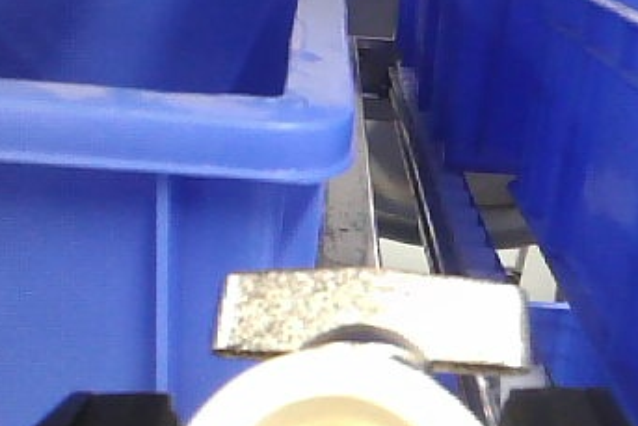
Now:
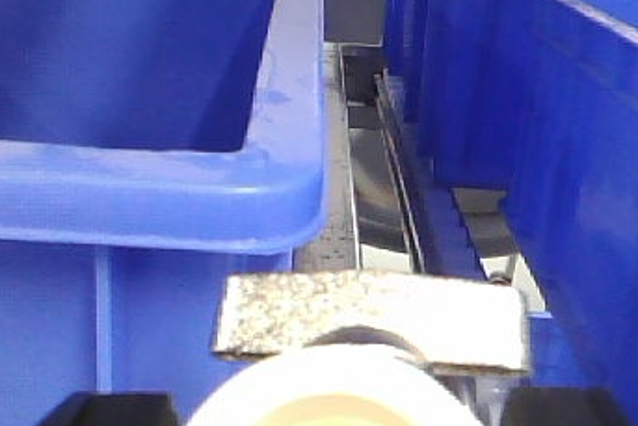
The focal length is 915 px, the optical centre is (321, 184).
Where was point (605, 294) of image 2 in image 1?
[608, 261]
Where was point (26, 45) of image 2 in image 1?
[58, 30]
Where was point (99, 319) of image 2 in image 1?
[158, 242]
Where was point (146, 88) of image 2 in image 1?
[171, 72]
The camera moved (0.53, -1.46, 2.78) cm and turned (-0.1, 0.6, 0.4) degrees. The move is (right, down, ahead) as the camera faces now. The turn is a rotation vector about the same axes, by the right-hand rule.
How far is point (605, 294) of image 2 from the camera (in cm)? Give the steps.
Match in image 1: (608, 261)
Lens distortion: small
Without the rotation = (608, 261) rotated by (0.1, -0.6, -0.4) degrees = (598, 257)
Shift in y = 257 - 294 = -37 px
Pixels from centre = 257 - 184 = 73 px
Depth = (focal length × move down - pixels from centre × move ahead) / shift = (915 × (-1.46) - 73 × 2.78) / (-37) = (-1335.9 - 202.94) / (-37) = -1538.84 / (-37) = 41.6 cm
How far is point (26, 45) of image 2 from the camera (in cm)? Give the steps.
Match in image 1: (58, 30)
Lens distortion: small
Without the rotation = (58, 30) rotated by (0.1, -0.6, -0.4) degrees = (46, 30)
Shift in x = 46 - 26 = 20 px
Pixels from centre = 46 - 321 = -275 px
Depth = (focal length × move right - pixels from centre × move ahead) / shift = (915 × 0.53 - (-275) × 2.78) / 20 = (484.95 - (-764.5)) / 20 = 1249.45 / 20 = 62.5 cm
